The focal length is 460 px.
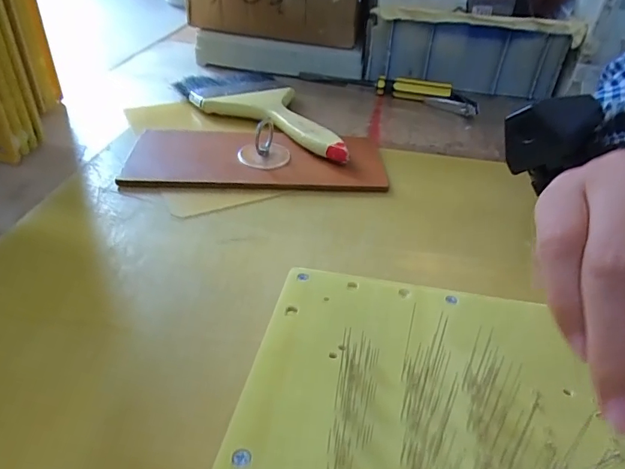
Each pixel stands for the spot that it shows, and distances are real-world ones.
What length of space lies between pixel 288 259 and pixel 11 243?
155 millimetres

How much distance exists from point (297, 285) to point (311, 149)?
0.18m

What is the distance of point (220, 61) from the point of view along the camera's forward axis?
537 millimetres

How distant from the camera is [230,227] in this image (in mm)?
297

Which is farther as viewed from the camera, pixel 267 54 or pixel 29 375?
pixel 267 54

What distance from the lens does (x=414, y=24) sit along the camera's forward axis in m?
0.48

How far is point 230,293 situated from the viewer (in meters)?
0.26

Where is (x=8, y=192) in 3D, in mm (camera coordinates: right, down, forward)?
(-204, -28, 328)

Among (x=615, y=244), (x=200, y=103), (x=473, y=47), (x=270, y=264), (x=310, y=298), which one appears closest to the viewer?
(x=615, y=244)

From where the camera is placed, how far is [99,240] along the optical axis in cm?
28.2

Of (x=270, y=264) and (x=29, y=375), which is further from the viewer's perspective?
(x=270, y=264)

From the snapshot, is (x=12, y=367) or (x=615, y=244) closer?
(x=615, y=244)

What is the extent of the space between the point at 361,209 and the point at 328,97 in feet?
0.73

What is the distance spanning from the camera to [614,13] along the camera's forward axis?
16.95 inches

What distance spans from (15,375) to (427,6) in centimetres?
45.3

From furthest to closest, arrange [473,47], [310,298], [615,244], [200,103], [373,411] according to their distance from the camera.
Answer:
[473,47] → [200,103] → [310,298] → [373,411] → [615,244]

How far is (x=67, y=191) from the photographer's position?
320 mm

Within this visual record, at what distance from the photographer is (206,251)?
283 mm

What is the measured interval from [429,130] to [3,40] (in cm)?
34.6

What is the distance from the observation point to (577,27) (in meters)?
0.45

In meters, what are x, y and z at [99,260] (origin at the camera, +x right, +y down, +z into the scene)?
(-0.119, 0.015, 0.268)

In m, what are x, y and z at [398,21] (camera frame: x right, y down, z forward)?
(0.091, -0.227, 0.479)

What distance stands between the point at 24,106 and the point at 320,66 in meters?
0.28
